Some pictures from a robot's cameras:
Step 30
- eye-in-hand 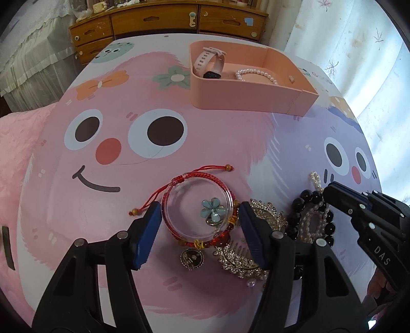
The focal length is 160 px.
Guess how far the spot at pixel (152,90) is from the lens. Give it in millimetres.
about 213 millimetres
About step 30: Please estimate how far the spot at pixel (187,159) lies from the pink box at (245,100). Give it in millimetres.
about 108 millimetres
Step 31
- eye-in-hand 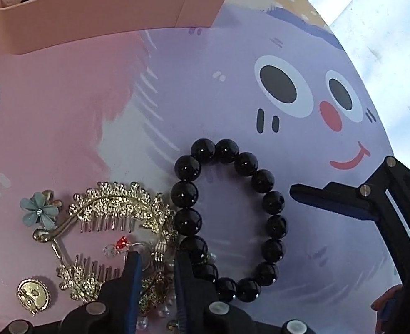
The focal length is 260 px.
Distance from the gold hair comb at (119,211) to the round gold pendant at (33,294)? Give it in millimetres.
about 72 millimetres
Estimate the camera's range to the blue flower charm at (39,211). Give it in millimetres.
about 122 millimetres
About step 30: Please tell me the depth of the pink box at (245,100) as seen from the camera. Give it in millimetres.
about 188 millimetres
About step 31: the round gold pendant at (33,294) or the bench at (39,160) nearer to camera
the round gold pendant
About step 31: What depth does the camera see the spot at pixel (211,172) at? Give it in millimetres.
about 172 millimetres
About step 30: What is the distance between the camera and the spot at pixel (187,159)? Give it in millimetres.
about 167 millimetres
